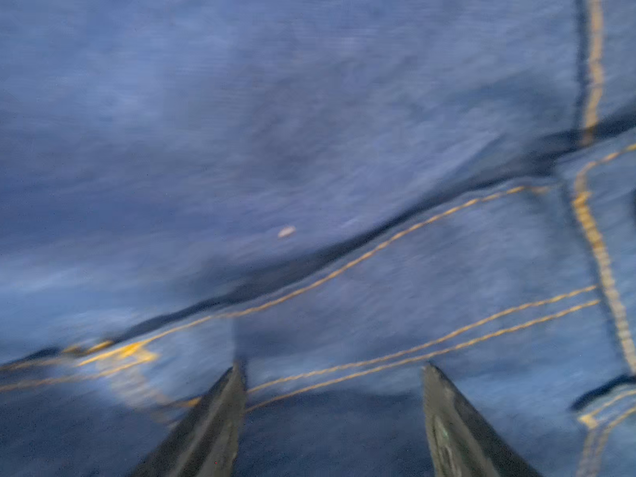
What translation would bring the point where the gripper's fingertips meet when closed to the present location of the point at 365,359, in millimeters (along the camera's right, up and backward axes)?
(15, 4, -9)

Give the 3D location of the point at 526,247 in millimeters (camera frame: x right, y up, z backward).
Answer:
(68, -3, -84)

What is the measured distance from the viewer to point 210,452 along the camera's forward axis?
70mm

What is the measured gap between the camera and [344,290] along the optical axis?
0.098m

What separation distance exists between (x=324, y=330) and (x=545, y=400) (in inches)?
3.61

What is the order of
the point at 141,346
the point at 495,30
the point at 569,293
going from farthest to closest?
the point at 141,346
the point at 569,293
the point at 495,30

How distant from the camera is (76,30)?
0.252ft

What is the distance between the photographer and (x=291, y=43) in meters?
0.074

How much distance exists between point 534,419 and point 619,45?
0.124 meters

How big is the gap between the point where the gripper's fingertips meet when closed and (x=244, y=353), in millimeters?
36

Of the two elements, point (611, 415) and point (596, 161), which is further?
point (611, 415)

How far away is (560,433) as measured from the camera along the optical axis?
0.107m

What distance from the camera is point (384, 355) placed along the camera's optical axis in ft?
0.337

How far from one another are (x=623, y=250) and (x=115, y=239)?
0.549 ft

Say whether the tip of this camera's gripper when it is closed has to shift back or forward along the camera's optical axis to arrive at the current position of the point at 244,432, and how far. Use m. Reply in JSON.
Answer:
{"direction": "forward", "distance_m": 0.023}

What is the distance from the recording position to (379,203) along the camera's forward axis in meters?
0.086

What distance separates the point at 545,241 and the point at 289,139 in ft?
0.287

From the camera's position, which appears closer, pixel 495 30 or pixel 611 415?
pixel 495 30

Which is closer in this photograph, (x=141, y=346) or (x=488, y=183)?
(x=488, y=183)

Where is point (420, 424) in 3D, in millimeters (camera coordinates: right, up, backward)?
(44, -73, -112)

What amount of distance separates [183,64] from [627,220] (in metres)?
0.140

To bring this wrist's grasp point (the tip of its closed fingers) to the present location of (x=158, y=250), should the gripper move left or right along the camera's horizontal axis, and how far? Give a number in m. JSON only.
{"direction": "left", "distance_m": 0.061}

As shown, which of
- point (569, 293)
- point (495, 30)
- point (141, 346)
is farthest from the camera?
point (141, 346)

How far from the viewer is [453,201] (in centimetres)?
8.3

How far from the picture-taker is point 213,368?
0.112 metres

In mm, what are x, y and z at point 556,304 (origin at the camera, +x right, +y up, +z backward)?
(83, -21, -89)

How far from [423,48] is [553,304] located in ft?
0.295
